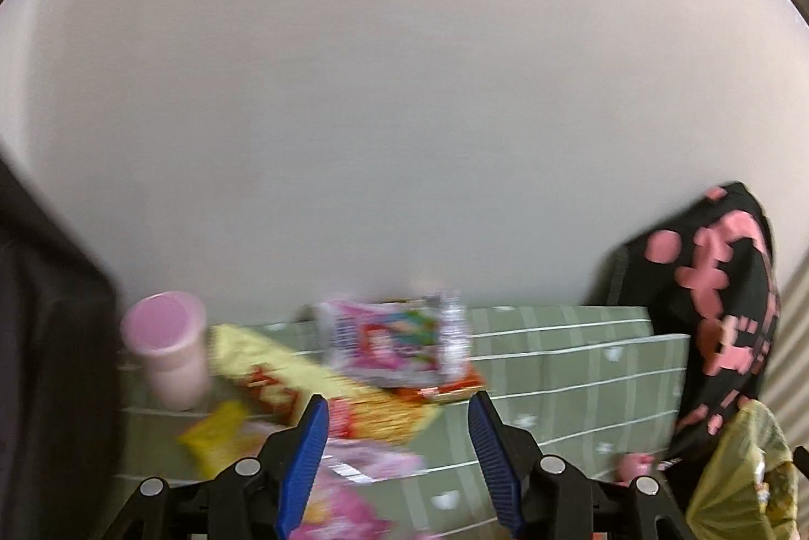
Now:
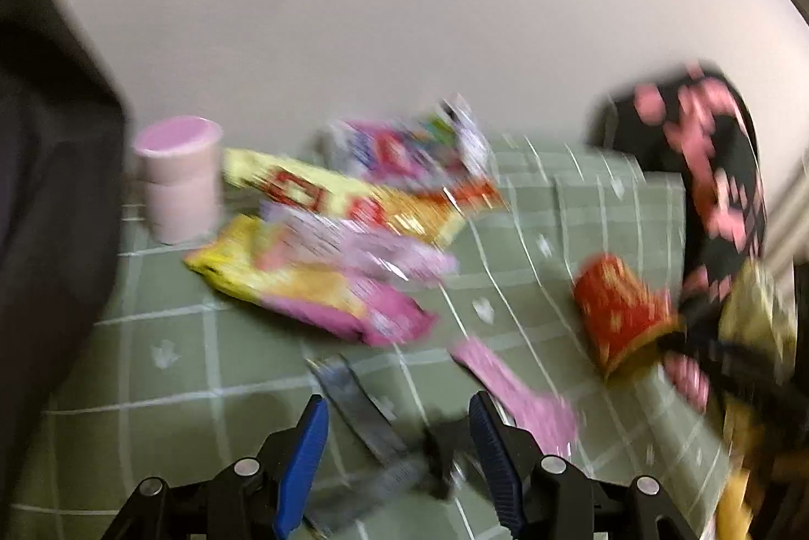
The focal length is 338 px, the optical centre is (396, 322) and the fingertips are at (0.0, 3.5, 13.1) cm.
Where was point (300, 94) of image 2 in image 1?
[285, 273]
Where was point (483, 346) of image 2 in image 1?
[436, 537]
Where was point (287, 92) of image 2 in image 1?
[272, 271]
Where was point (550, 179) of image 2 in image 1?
[541, 349]
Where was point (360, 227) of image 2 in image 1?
[331, 434]
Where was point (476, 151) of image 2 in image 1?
[456, 349]
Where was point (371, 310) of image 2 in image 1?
[333, 514]
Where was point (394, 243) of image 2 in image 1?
[362, 450]
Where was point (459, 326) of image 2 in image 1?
[414, 527]
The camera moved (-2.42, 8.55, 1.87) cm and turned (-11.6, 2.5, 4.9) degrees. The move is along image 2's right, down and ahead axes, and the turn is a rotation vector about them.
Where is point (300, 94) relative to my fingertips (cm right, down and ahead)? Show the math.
Match in image 1: (285, 273)
Lens distortion: too large to triangulate
Depth by eye: about 18.6 cm
Right of the camera: about -6.6 cm
Down from the camera: about -15.7 cm
From the fingertips = (right, down, depth) - fingertips = (-6.6, -15.7, 18.6) - (0.0, 3.5, 13.1) = (-6.6, -19.2, 5.5) cm
If I closed now, would that point be between the fingertips? no
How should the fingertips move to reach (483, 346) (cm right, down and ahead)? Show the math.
Match in image 1: (436, 537)
Lens distortion: too large to triangulate
Depth by eye: about 20.1 cm
Right of the camera: about 5.4 cm
Down from the camera: about 1.5 cm
From the fingertips = (right, down, depth) - fingertips = (5.4, 1.5, 20.1) - (0.0, 3.5, 13.1) = (5.4, -2.0, 7.0) cm
If I closed now, would that point be between the fingertips? no
